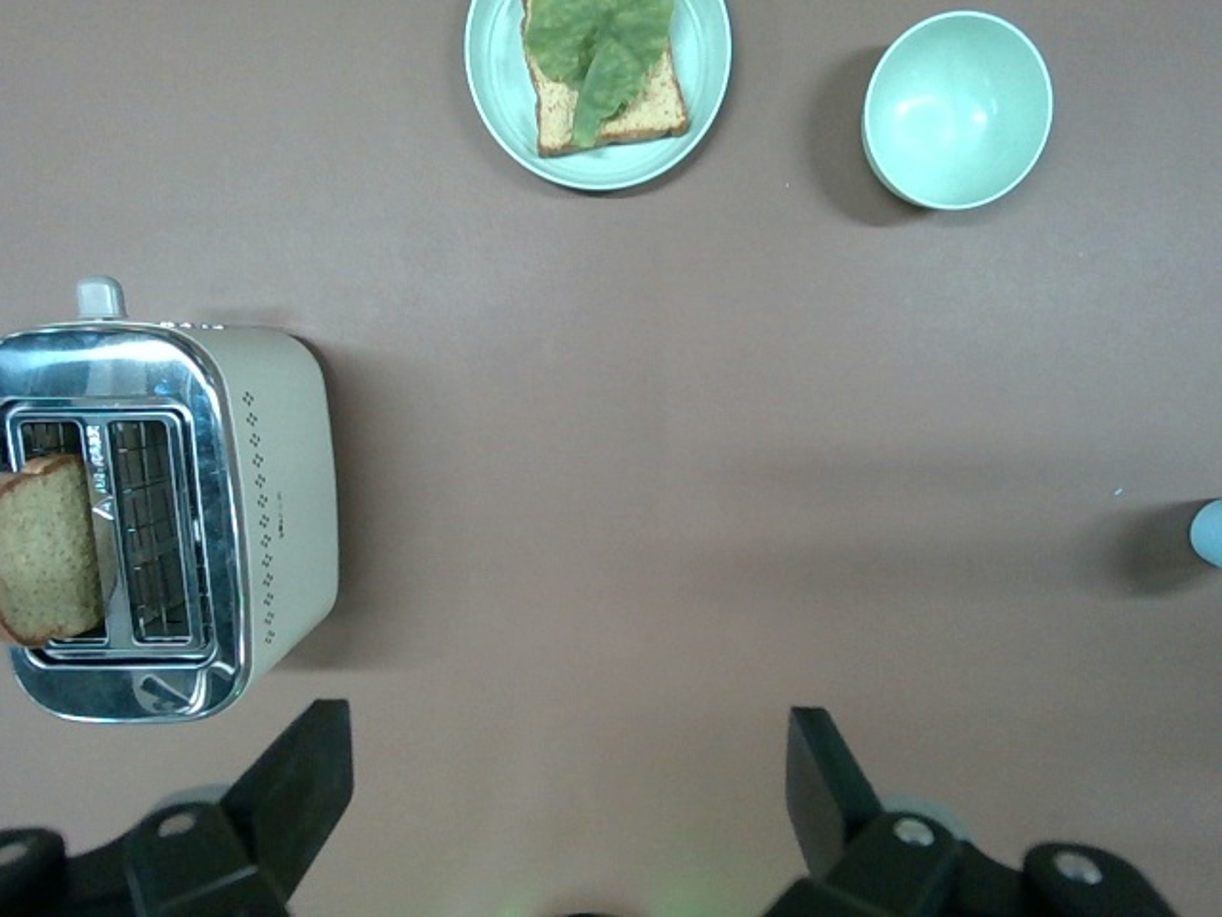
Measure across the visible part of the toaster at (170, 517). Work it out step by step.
Physical size ≈ 25.2 cm
Edge pixels: (163, 320), (179, 719)
Apparent size = sqrt((179 - 163)^2 + (719 - 320)^2) = 399 px
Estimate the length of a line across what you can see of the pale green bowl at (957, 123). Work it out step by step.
Physical size ≈ 13.4 cm
Edge pixels: (863, 110), (1051, 110)
Apparent size = 1051 - 863 = 188 px
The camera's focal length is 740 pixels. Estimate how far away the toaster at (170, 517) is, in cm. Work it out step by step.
Depth = focal length * physical size / apparent size = 740 * 25.2 / 399 = 46.7 cm
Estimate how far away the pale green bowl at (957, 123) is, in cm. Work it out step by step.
Depth = focal length * physical size / apparent size = 740 * 13.4 / 188 = 52.7 cm
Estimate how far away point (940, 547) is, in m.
0.63
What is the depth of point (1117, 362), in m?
0.61
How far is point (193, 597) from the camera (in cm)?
45.3
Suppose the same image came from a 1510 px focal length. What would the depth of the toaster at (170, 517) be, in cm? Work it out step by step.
Depth = focal length * physical size / apparent size = 1510 * 25.2 / 399 = 95.4 cm
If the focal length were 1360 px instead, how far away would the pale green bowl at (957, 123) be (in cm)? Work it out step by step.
Depth = focal length * physical size / apparent size = 1360 * 13.4 / 188 = 96.9 cm
